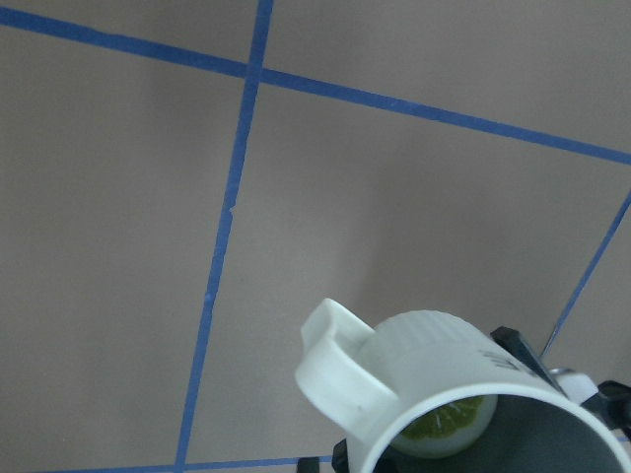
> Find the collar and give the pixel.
Not in frame.
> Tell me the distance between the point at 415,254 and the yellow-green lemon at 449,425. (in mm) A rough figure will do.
221 mm.
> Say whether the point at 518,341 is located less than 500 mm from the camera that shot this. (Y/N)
Y.
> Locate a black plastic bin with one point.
Black plastic bin not visible.
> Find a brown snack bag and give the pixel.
Not visible.
